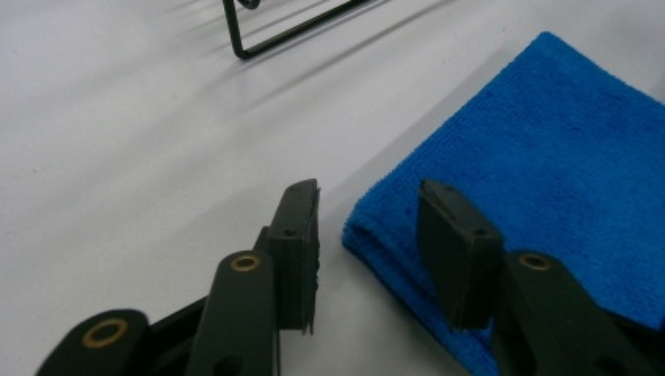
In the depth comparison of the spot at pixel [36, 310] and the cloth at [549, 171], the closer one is the spot at pixel [36, 310].
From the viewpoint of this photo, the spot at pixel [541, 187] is 0.132 metres away.
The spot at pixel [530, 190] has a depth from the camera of 0.130 metres.
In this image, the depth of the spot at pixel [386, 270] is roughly 0.093 metres.
